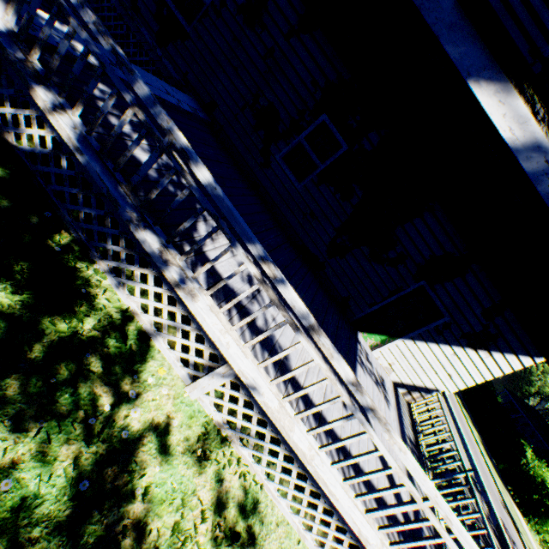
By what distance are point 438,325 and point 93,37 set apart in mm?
11962

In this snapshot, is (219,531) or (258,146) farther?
(258,146)

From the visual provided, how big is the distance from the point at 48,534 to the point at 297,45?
29.7 ft

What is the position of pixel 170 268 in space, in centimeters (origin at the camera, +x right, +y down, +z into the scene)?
(-120, -6, 317)

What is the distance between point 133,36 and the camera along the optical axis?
977 centimetres

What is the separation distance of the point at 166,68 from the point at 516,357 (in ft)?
39.8

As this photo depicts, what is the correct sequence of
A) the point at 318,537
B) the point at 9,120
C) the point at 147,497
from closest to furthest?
the point at 147,497 < the point at 9,120 < the point at 318,537

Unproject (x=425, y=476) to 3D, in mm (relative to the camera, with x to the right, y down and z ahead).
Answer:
(1718, 2293, 3115)

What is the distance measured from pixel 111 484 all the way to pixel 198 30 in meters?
9.53

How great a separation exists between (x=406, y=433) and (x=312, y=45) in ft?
31.3

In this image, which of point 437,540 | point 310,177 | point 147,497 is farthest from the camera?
point 310,177

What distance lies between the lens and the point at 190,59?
7414 millimetres

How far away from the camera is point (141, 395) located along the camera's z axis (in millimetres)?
3246

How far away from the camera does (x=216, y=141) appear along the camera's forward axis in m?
7.38

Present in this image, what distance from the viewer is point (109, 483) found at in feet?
8.46

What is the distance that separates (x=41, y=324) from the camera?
2.84 metres

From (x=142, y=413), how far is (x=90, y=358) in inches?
33.9

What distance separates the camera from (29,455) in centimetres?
228

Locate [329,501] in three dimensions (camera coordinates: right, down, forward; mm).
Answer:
(730, 2993, 3621)

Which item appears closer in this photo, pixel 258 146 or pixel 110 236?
pixel 110 236

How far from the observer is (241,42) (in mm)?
6938

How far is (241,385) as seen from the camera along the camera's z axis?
3547 mm

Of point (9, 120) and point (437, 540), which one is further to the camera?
point (9, 120)
